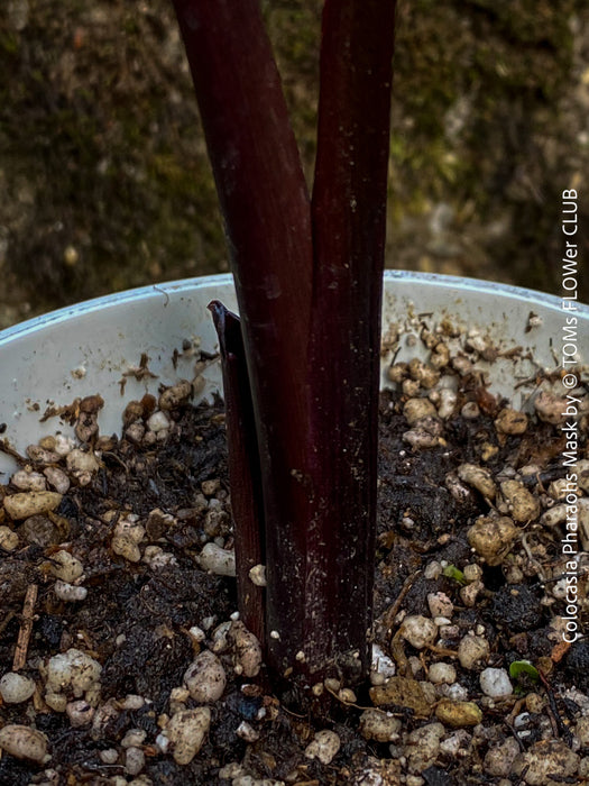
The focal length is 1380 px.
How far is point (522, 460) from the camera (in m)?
0.321
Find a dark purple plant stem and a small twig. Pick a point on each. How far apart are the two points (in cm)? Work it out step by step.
Dark purple plant stem: pixel (242, 468), depth ≈ 26.2 cm
Small twig: pixel (25, 628), depth ≈ 28.1 cm
Gap in the image plane ≈ 5.6 cm
Depth gap = 28.1 - 26.2 = 1.9 cm
Distance = √(gap in the image plane² + depth gap²) = √(5.6² + 1.9²) = 5.9 cm
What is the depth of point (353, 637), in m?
0.266
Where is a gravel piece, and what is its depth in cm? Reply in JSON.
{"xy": [205, 678], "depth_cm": 26.8}
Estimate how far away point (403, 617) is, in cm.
28.8
